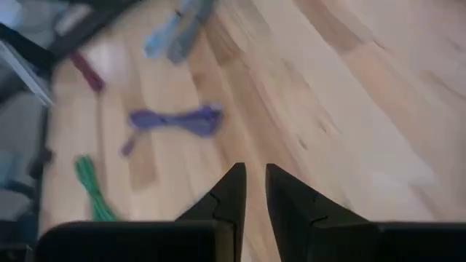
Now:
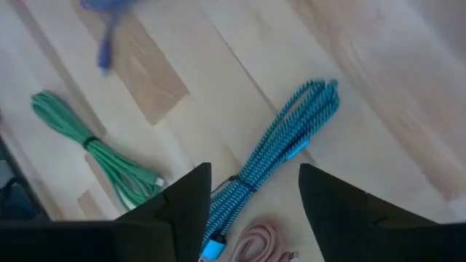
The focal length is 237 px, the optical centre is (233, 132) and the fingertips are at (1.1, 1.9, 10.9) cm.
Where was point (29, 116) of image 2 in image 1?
[69, 168]
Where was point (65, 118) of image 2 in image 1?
[88, 174]
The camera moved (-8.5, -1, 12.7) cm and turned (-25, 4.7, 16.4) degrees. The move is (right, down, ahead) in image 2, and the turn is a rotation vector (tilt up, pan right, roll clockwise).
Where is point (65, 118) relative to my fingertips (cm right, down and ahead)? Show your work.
Match in image 1: (88, 174)
Lens distortion: small
Corrected for the turn = (88, 174) rotated by (25, -4.7, -16.4) degrees = (67, 114)
Shift in y = 114 − 118 = -4 px, too small to triangulate
Depth by eye ≈ 21.0 cm
Right of the camera ≈ -15.1 cm
Down from the camera ≈ -1.2 cm
From the fingertips = (right, down, depth) − fingertips = (-15.1, -1.2, 21.0) − (1.1, 1.9, 10.9) = (-16.2, -3.1, 10.1) cm
If I closed now, would that point be between the fingertips? no
